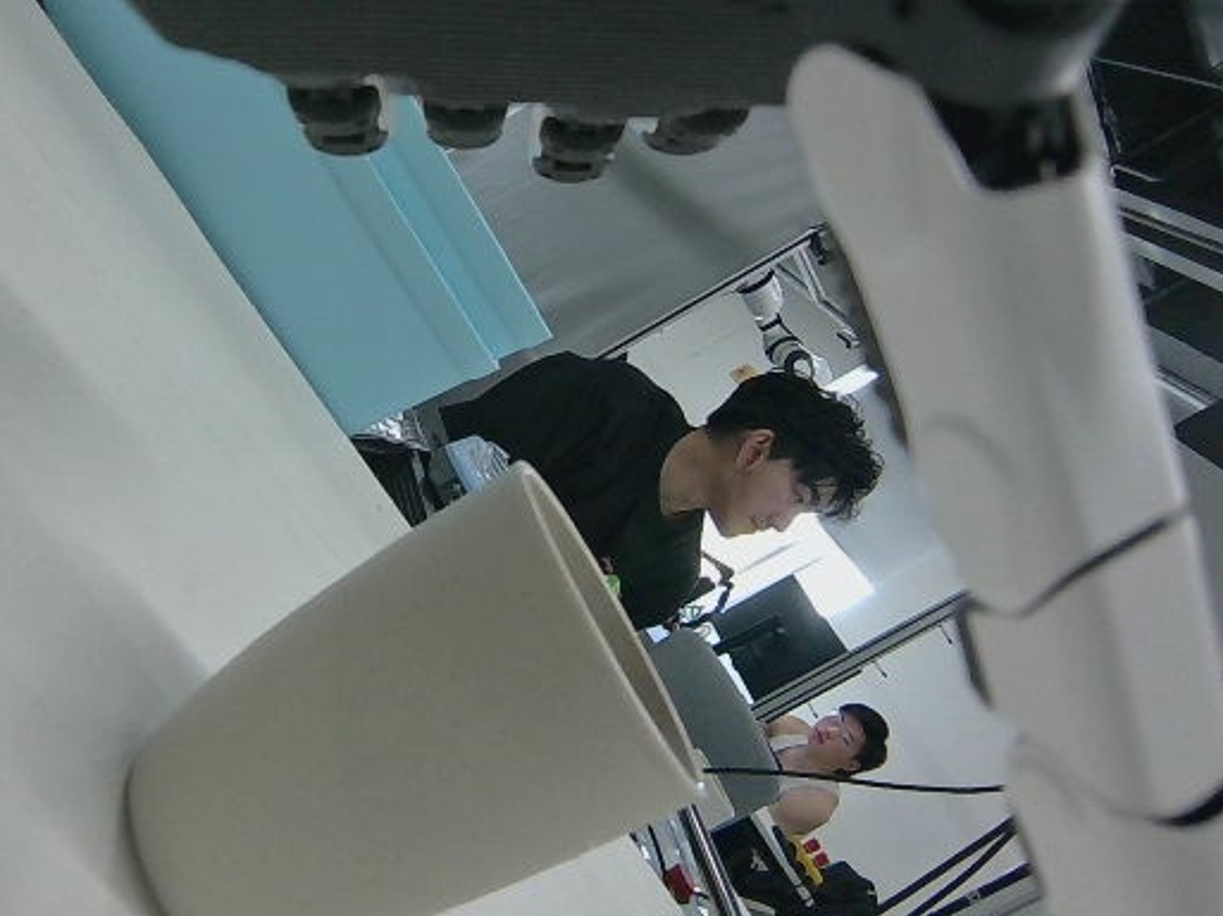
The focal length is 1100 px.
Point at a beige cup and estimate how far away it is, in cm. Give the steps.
Pixel: (451, 726)
Edges: (306, 606), (470, 897)
Span in the image = √((470 - 306)² + (897 - 606)²) = 334 px
Actual span ≈ 6.4 cm
Depth = focal length × actual span / span in the image = 1100 × 6.4 / 334 = 21.1 cm
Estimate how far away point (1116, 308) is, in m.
0.076
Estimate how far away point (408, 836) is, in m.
0.202
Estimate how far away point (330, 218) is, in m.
0.531
